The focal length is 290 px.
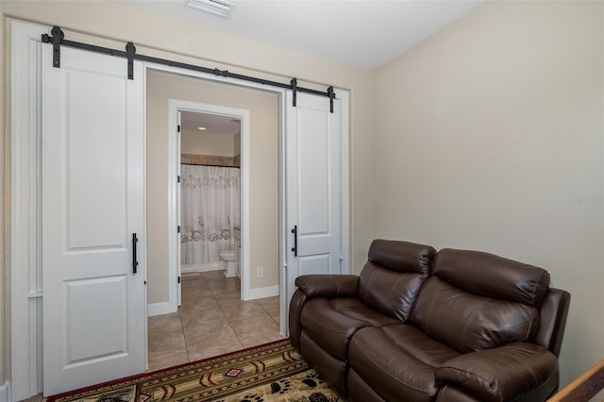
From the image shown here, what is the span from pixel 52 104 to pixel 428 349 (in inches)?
113

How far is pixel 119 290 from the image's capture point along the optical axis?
2.12m

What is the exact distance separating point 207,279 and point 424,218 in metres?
3.63

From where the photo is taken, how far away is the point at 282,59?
277 centimetres

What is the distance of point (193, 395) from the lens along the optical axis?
6.30 feet

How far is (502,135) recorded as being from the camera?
2.02 meters

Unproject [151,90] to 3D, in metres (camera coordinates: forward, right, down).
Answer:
(3.38, -1.77, -1.30)

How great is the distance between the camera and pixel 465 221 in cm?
229

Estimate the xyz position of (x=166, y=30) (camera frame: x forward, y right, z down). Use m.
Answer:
(2.30, -1.08, -1.36)

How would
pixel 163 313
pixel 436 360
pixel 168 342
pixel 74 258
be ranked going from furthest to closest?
pixel 163 313
pixel 168 342
pixel 74 258
pixel 436 360

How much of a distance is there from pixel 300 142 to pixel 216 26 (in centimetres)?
121

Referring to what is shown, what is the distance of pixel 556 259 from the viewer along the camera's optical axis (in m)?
1.75

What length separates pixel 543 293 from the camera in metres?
1.56

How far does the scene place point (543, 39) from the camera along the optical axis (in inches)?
71.0

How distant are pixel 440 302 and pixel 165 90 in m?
3.59

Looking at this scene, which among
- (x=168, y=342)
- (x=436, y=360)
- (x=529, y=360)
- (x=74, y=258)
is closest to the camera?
(x=529, y=360)

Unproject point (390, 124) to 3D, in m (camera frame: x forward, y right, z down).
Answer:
(3.03, 0.93, -0.81)

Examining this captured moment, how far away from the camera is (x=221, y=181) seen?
5.52 meters

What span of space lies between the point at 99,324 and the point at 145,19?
2.30 metres

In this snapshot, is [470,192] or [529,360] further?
[470,192]

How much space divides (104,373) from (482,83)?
11.5 feet

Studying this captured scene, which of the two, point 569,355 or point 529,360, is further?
point 569,355

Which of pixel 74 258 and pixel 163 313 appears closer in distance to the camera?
pixel 74 258
